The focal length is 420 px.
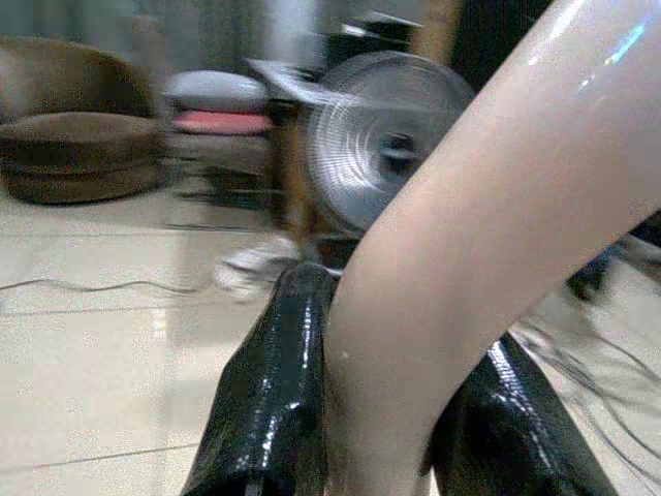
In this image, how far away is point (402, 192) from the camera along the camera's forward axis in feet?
0.210

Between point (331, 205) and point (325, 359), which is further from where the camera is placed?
point (331, 205)

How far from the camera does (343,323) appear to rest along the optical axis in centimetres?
6.3

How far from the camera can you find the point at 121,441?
0.866 metres

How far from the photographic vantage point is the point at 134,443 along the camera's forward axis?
865 millimetres

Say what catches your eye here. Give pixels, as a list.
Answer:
- beige dustpan handle (486,207)

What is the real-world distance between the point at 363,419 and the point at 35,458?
3.410 feet

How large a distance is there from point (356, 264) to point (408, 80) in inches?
37.10

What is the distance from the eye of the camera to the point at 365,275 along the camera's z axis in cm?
6.1

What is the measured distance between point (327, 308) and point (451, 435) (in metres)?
0.026

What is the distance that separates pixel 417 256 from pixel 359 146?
34.68 inches

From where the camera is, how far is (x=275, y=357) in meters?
0.057

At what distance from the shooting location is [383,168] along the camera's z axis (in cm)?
92.0

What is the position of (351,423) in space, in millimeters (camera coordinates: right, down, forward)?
(3, 28, 65)

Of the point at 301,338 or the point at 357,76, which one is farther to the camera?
the point at 357,76

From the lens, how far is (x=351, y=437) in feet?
0.217

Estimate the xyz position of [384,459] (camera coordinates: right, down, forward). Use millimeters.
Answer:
(9, 35, 66)
